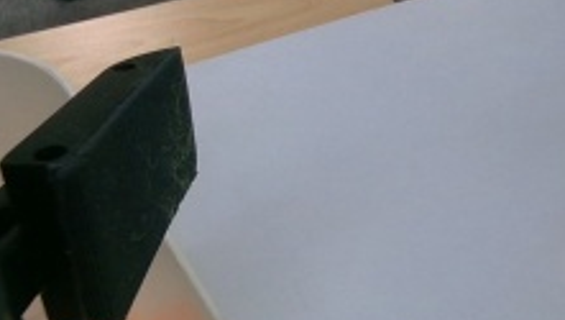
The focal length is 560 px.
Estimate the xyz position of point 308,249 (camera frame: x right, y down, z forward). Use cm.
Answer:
(1.6, 5.1, 32.4)

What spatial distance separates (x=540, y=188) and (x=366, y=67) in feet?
0.53

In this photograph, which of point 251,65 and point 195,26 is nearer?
point 251,65

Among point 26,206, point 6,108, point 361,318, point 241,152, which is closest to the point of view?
point 26,206

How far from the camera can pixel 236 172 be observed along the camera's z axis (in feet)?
1.17

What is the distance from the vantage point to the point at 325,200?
346 mm

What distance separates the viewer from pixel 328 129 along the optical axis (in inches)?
15.15

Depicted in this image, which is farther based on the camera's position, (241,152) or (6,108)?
(241,152)

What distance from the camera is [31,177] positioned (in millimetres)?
70

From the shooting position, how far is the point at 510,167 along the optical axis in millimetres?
377

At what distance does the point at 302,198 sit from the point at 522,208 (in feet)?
0.48

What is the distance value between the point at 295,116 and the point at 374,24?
5.33 inches

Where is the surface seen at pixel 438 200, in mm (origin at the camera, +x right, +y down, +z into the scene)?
(102, 27, 353)

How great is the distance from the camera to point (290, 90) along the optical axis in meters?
0.41

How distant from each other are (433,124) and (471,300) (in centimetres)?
13.8

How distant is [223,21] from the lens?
1.594 feet

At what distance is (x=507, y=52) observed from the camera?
464mm

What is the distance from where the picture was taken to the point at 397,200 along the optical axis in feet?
1.15

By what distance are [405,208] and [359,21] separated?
0.633 feet

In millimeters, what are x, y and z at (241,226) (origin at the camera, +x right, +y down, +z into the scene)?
(-22, 38, 331)

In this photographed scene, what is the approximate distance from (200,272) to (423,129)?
185 mm

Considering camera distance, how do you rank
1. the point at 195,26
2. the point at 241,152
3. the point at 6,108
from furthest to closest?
the point at 195,26 → the point at 241,152 → the point at 6,108

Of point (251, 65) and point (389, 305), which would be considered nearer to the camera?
point (389, 305)
